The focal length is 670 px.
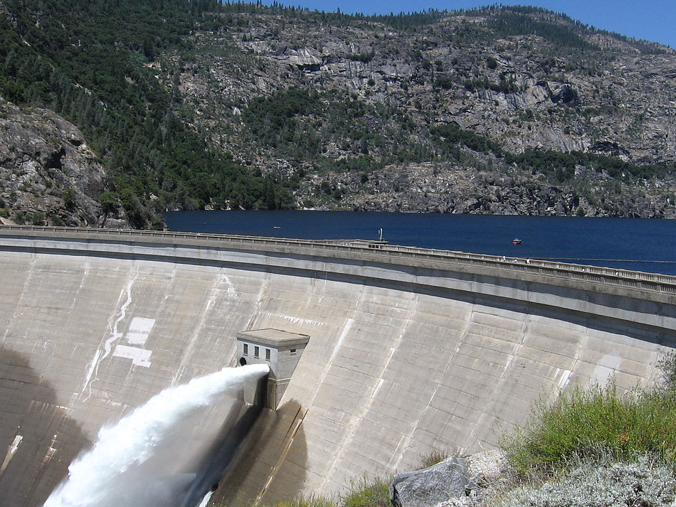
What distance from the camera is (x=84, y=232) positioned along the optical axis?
45.2 m

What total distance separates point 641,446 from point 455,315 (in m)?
15.8

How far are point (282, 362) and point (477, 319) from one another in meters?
9.35

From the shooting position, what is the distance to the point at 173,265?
136ft

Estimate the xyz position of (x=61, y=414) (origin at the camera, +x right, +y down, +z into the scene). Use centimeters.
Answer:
(-1500, 878, 3606)

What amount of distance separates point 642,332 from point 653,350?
811mm

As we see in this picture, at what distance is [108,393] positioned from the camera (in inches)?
1424

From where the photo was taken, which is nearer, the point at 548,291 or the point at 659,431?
the point at 659,431

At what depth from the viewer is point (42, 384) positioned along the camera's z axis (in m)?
38.3

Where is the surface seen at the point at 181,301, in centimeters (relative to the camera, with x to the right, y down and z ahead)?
(-917, 280, 3900)

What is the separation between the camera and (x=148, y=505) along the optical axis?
88.2ft

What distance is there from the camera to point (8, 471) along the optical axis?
1320 inches

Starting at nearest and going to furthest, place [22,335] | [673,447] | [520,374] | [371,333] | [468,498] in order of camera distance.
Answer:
[673,447], [468,498], [520,374], [371,333], [22,335]

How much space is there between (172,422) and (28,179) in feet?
195

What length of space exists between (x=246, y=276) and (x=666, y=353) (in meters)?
23.1

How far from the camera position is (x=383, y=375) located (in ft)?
91.9

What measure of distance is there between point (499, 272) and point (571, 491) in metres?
16.0

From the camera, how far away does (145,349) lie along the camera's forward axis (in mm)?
37221

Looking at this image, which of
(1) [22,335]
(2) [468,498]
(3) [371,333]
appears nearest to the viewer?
(2) [468,498]

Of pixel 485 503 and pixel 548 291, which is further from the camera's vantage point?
pixel 548 291

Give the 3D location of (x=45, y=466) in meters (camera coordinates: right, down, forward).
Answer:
(-14.68, 10.68, 33.25)

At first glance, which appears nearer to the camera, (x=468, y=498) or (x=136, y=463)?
(x=468, y=498)

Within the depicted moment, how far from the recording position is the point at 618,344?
22425 mm
